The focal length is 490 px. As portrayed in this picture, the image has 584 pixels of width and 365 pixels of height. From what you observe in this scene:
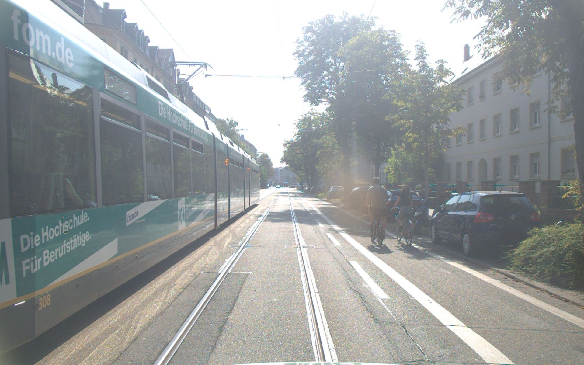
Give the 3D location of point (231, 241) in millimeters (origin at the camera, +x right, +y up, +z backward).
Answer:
(-1833, -1639, -13718)

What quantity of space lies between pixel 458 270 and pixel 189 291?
5.51m

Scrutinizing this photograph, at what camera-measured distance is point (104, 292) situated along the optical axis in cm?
534

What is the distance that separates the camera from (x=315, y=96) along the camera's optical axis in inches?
1530

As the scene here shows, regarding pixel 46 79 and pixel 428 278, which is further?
pixel 428 278

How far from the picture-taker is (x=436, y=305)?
21.4ft

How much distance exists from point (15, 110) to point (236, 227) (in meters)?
14.2

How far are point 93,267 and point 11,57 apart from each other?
85.5 inches

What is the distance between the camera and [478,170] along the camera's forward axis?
39377 mm

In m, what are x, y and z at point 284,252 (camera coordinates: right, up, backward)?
(-0.28, -1.63, -11.61)

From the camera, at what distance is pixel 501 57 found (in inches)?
506

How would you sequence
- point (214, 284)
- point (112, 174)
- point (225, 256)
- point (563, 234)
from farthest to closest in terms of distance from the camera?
1. point (225, 256)
2. point (563, 234)
3. point (214, 284)
4. point (112, 174)

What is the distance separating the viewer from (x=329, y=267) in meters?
9.45

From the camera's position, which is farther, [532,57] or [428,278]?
[532,57]

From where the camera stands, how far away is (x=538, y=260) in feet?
30.2

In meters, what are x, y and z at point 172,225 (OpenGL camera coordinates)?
(-2.22, -0.79, -8.79)

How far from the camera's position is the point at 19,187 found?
156 inches

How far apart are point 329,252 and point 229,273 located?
351cm

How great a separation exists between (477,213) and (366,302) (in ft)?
19.1

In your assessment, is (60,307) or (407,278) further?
(407,278)

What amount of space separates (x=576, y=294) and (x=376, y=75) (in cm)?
2267

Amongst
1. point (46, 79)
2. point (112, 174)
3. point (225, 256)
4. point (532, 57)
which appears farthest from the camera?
point (532, 57)

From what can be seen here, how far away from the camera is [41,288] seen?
4173mm
